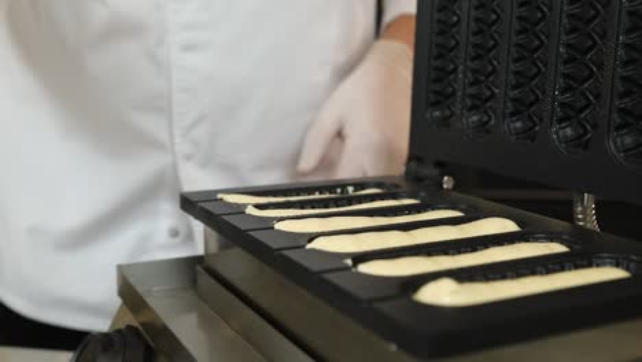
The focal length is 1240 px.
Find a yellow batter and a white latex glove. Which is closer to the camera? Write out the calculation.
Yellow batter: pixel (409, 237), depth: about 74.4 cm
White latex glove: pixel (365, 117), depth: about 111.5 cm
Depths: 74.4 < 111.5
Answer: yellow batter
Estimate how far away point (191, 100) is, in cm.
109.0
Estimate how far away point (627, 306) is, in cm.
64.1
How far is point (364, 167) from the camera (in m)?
1.125
